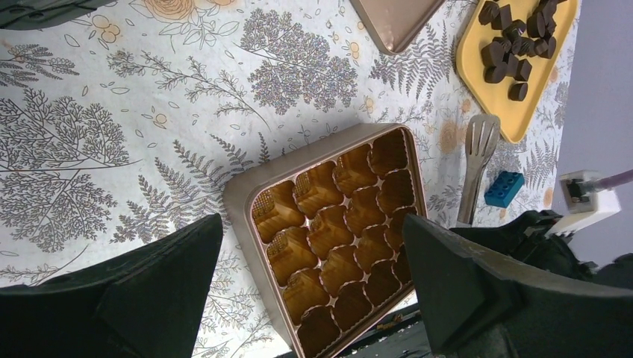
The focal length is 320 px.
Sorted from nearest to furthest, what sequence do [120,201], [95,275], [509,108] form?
[95,275] → [120,201] → [509,108]

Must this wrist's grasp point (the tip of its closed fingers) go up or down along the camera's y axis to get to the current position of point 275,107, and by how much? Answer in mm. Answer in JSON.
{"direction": "up", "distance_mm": 87}

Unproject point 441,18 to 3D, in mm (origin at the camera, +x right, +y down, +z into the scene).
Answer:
(154, -206, 398)

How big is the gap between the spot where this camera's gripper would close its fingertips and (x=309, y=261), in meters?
0.163

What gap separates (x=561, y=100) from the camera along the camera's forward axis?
616mm

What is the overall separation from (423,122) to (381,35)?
0.404 feet

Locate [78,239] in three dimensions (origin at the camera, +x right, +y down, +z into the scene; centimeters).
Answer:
(-17.2, 4.1, 22.7)

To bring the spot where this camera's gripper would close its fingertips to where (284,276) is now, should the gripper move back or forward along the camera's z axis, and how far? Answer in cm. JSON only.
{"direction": "forward", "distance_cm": 13.9}

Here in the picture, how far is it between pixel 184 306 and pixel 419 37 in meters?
0.386

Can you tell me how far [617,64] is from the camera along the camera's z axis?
0.605 m

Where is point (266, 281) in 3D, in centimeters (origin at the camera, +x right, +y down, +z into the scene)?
(-4.3, 8.1, 26.3)

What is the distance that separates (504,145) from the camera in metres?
0.526

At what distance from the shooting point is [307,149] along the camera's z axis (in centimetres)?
29.9

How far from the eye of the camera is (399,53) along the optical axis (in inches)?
14.13

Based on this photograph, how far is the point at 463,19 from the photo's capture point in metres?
0.421

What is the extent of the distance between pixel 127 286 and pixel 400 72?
0.364m

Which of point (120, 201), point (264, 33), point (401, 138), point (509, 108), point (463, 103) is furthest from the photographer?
point (509, 108)

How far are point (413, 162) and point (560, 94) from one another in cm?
49.2

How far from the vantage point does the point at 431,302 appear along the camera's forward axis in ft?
0.379

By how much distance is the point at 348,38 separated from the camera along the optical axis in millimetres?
327

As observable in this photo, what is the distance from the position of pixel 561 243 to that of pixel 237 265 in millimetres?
325

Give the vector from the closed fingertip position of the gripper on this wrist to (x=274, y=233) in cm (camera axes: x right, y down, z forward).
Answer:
(-3.7, 2.7, 13.9)

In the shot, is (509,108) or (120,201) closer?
(120,201)

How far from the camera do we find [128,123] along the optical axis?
9.17 inches

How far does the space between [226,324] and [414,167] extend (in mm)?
239

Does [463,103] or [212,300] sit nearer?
[212,300]

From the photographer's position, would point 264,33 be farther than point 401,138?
No
